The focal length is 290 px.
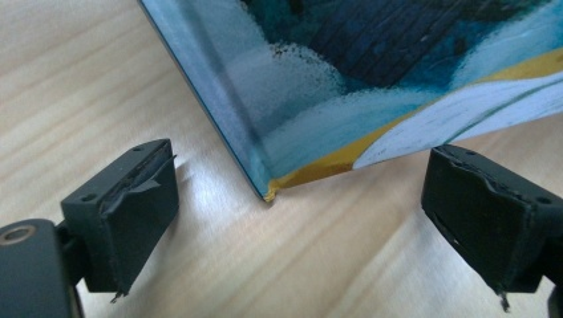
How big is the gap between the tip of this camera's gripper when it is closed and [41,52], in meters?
0.113

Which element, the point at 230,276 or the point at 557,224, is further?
the point at 230,276

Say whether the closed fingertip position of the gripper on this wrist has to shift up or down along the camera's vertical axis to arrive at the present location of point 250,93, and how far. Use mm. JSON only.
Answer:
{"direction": "up", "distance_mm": 23}

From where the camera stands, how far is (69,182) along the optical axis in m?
0.097

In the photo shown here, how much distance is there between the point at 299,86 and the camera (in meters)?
0.091

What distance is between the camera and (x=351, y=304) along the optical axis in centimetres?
9.4

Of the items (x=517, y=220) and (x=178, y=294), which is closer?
(x=517, y=220)

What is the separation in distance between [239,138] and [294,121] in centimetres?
1.8

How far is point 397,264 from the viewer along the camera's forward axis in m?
0.099

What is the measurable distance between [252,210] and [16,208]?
76 millimetres

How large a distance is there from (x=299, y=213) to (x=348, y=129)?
1.35 inches

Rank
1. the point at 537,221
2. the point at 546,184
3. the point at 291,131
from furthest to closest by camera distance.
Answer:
the point at 546,184, the point at 291,131, the point at 537,221

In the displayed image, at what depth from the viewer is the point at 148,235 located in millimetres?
74

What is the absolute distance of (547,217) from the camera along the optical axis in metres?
0.060

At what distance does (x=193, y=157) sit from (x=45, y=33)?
81 mm

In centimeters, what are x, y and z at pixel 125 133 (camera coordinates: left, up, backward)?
(5.7, 1.0, -10.5)

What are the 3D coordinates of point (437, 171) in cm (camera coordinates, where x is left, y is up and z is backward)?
(-4.7, -0.4, -8.7)

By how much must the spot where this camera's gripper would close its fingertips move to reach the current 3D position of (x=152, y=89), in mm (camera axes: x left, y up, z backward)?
(60, 29, 0)

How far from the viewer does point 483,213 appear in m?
0.071

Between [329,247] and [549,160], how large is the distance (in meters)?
0.101

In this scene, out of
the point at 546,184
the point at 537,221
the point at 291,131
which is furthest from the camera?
the point at 546,184

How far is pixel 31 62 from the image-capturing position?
4.34 inches

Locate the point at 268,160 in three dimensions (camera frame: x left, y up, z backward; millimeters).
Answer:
(4, -1, -92)

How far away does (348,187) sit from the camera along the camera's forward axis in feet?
0.350

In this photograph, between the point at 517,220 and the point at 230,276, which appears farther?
the point at 230,276

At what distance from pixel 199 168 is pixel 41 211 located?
5.1 centimetres

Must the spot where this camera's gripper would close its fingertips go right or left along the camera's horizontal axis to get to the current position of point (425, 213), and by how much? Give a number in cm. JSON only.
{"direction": "right", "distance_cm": 4.2}
